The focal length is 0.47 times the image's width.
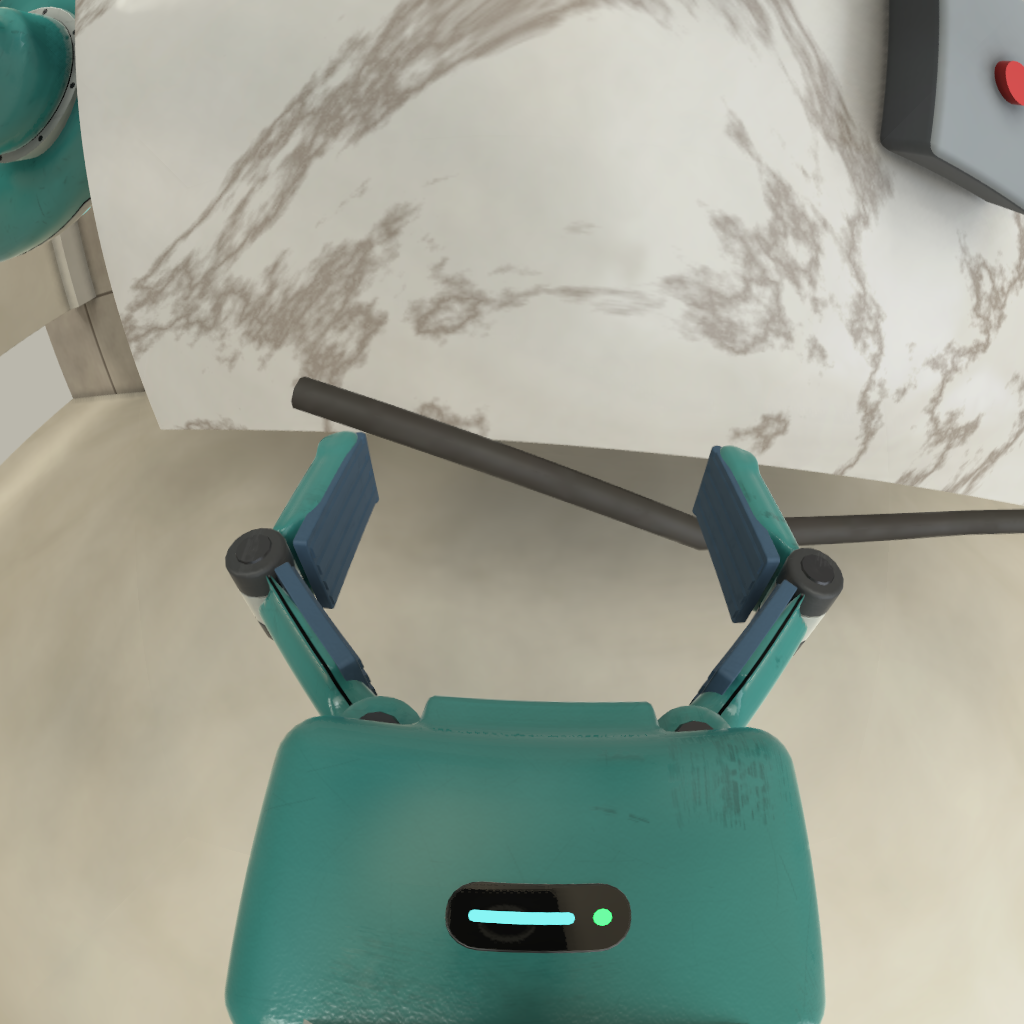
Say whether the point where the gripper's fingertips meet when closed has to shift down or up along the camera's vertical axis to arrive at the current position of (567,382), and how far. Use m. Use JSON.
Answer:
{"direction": "up", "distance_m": 0.061}

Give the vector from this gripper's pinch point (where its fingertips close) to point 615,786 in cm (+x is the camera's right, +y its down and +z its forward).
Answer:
(0.4, 4.4, -8.7)

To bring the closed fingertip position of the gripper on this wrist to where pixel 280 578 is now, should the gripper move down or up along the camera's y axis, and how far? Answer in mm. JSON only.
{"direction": "down", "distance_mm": 26}

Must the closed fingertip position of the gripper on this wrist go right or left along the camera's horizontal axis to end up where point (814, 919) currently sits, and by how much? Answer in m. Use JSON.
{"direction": "right", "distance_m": 0.028}

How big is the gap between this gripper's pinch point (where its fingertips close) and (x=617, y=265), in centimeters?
14.5

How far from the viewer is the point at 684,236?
0.655 feet

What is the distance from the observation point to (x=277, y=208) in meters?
0.205

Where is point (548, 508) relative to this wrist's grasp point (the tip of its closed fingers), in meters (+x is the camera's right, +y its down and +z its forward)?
(0.061, 0.006, 0.762)

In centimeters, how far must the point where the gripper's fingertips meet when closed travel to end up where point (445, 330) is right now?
15.2

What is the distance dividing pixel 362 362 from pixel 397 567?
55.7cm

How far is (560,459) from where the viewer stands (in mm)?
1015

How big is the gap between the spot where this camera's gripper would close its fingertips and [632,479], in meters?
0.867

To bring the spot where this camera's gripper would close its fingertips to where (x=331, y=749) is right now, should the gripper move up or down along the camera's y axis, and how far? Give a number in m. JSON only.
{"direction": "down", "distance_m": 0.041}

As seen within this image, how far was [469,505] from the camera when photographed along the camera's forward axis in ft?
2.961

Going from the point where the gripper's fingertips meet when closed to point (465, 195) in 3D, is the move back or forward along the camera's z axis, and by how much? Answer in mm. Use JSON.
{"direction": "forward", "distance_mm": 64}

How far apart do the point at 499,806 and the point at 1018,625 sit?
1.293 meters

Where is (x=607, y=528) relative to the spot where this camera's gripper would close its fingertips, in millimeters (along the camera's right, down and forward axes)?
(166, 42, 723)

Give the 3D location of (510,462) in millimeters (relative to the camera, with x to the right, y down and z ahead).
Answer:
(-1, -22, 213)

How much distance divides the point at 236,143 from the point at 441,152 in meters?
0.120

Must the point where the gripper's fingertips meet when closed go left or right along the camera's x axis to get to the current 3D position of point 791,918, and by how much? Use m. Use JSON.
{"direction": "right", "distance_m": 0.024}
